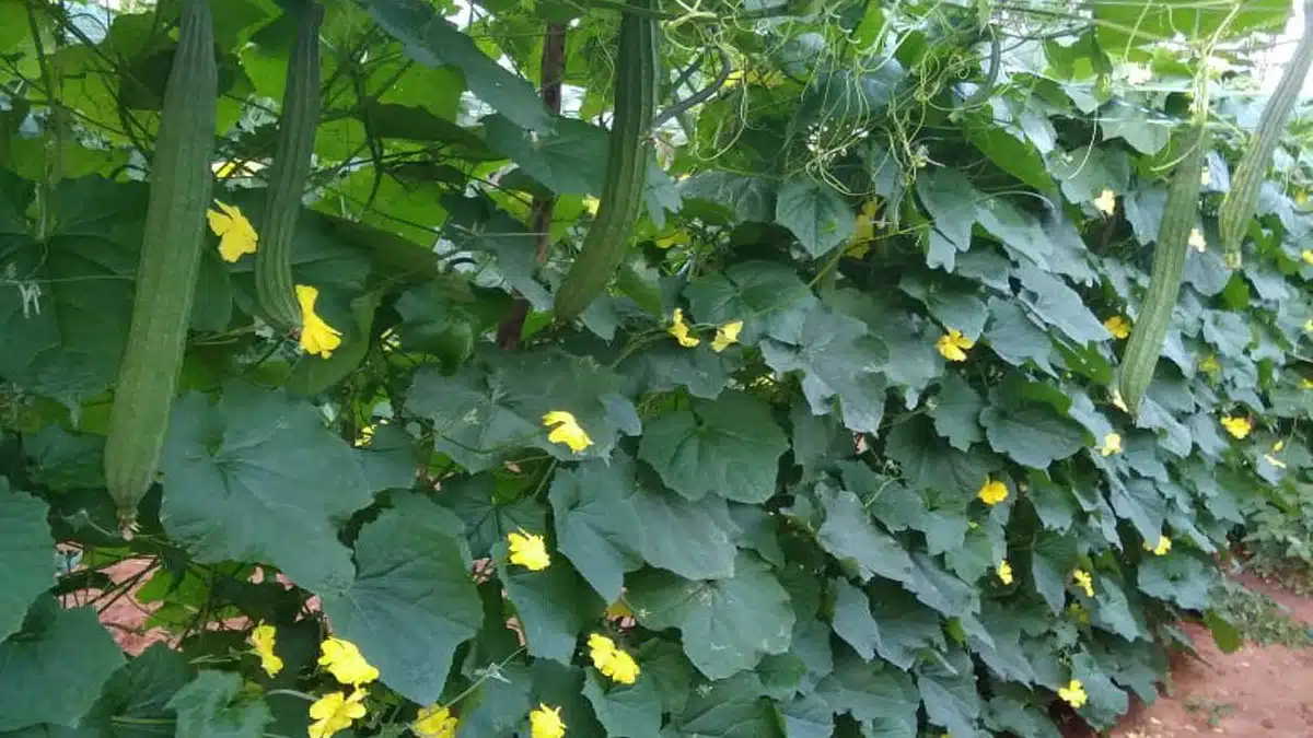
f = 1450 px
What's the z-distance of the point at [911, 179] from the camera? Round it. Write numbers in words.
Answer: Two hundred sixteen centimetres
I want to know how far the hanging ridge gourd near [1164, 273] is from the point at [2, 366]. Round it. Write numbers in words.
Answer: One hundred thirty centimetres
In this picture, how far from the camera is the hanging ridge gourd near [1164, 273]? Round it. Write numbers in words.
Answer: One hundred seventy-seven centimetres
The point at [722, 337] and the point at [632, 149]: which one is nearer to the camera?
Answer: The point at [632, 149]
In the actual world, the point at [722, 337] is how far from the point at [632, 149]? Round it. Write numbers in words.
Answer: Fifty-six centimetres
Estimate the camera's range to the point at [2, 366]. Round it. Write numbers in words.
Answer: One hundred thirty-six centimetres
